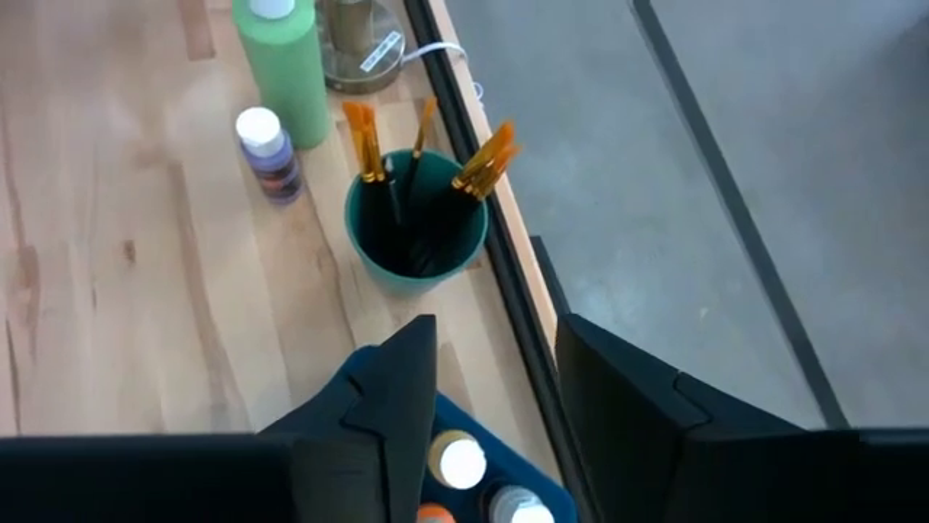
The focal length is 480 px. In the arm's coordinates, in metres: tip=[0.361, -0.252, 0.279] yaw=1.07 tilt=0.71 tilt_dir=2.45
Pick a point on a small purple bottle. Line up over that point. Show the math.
Small purple bottle: at (266, 144)
Where the gripper would land: (418, 399)
Error right in the picture ≈ -0.112 m
Error up in the picture ≈ 0.155 m
Picture right, in the arm's axes = (cos(yaw), sin(yaw)) = (cos(1.07), sin(1.07)) = (0.480, 0.877)
Picture up, in the arm's axes = (-sin(yaw), cos(yaw)) = (-0.877, 0.480)
Move = error right × picture right + error up × picture up = -0.112 × (0.480, 0.877) + 0.155 × (-0.877, 0.480) = (-0.190, -0.024) m
New position = tip + move = (0.361, -0.252) + (-0.190, -0.024) = (0.171, -0.276) m
Distance to move = √((-0.190)² + (-0.024)²) = 0.192 m
Already lined up (within 0.02 m)? 0.192 ≥ 0.02, so no
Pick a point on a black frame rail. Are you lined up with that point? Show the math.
Black frame rail: at (504, 260)
Where the gripper would land: (418, 399)
Error right in the picture ≈ 0.067 m
Error up in the picture ≈ 0.112 m
Picture right, in the arm's axes = (cos(yaw), sin(yaw)) = (cos(1.07), sin(1.07)) = (0.480, 0.877)
Picture up, in the arm's axes = (-sin(yaw), cos(yaw)) = (-0.877, 0.480)
Move = error right × picture right + error up × picture up = 0.067 × (0.480, 0.877) + 0.112 × (-0.877, 0.480) = (-0.066, 0.113) m
New position = tip + move = (0.361, -0.252) + (-0.066, 0.113) = (0.295, -0.139) m
Distance to move = √((-0.066)² + 0.113²) = 0.131 m
Lined up (within 0.02 m)? 0.131 ≥ 0.02, so no
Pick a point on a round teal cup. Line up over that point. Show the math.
Round teal cup: at (440, 167)
Where the gripper would land: (418, 399)
Error right in the picture ≈ 0.001 m
Error up in the picture ≈ 0.136 m
Picture right, in the arm's axes = (cos(yaw), sin(yaw)) = (cos(1.07), sin(1.07)) = (0.480, 0.877)
Picture up, in the arm's axes = (-sin(yaw), cos(yaw)) = (-0.877, 0.480)
Move = error right × picture right + error up × picture up = 0.001 × (0.480, 0.877) + 0.136 × (-0.877, 0.480) = (-0.119, 0.066) m
New position = tip + move = (0.361, -0.252) + (-0.119, 0.066) = (0.242, -0.186) m
Distance to move = √((-0.119)² + 0.066²) = 0.136 m
Already lined up (within 0.02 m)? 0.136 ≥ 0.02, so no
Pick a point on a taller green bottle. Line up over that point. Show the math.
Taller green bottle: at (276, 22)
Where the gripper would land: (418, 399)
Error right in the picture ≈ -0.104 m
Error up in the picture ≈ 0.212 m
Picture right, in the arm's axes = (cos(yaw), sin(yaw)) = (cos(1.07), sin(1.07)) = (0.480, 0.877)
Picture up, in the arm's axes = (-sin(yaw), cos(yaw)) = (-0.877, 0.480)
Move = error right × picture right + error up × picture up = -0.104 × (0.480, 0.877) + 0.212 × (-0.877, 0.480) = (-0.236, 0.011) m
New position = tip + move = (0.361, -0.252) + (-0.236, 0.011) = (0.125, -0.241) m
Distance to move = √((-0.236)² + 0.011²) = 0.236 m
Already lined up (within 0.02 m)? 0.236 ≥ 0.02, so no
